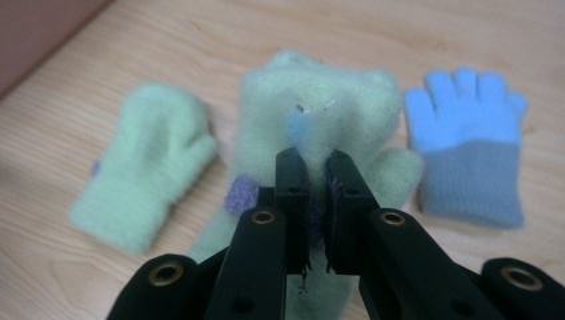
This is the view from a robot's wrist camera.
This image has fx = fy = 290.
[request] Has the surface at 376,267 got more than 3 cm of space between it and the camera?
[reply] Yes
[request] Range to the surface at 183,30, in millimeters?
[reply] 273 mm
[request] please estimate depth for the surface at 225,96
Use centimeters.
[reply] 23.6 cm
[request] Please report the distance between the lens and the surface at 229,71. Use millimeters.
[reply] 248 mm
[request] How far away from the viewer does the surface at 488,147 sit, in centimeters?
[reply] 19.5 cm
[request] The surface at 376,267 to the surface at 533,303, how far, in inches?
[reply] 1.1 in
